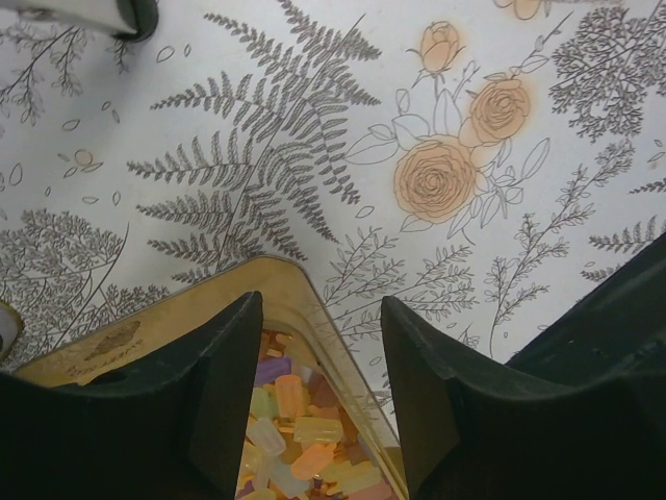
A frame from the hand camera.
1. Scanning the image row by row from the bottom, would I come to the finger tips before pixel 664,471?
no
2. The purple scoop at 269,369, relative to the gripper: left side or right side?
left
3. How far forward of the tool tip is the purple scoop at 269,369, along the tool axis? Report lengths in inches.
0.5
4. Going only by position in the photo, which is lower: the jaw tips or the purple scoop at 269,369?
the purple scoop at 269,369
